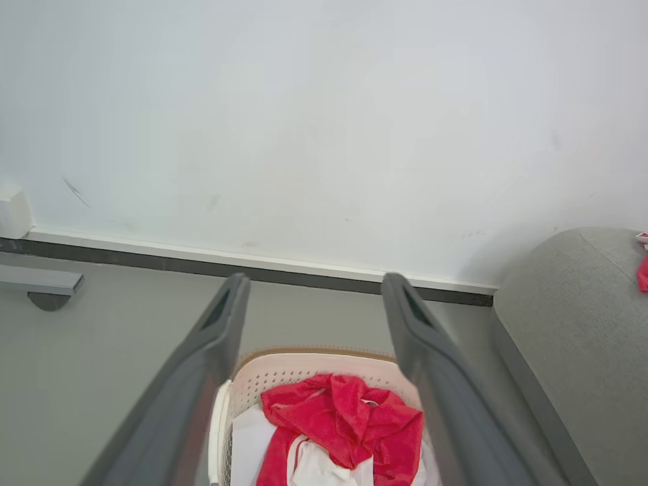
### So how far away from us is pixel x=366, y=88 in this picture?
57.0 cm

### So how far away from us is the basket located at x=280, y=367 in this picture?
47.8 cm

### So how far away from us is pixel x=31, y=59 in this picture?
48.9 cm

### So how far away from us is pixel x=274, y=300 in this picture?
75.0 cm

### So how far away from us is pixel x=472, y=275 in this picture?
85.1 cm

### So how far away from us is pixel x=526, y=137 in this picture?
64.6 cm

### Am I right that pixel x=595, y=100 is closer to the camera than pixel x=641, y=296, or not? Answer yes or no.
no

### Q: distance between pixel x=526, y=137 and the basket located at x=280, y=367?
61.6 cm

